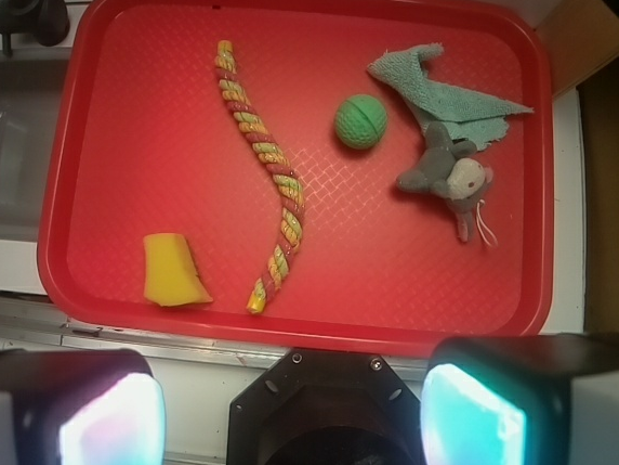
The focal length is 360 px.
distance camera the spot at (191, 118)
I need it in inches. Number only.
11
distance camera the spot at (457, 41)
I need it in inches. Number only.
12
distance camera the spot at (253, 227)
I need it in inches. Number only.
11
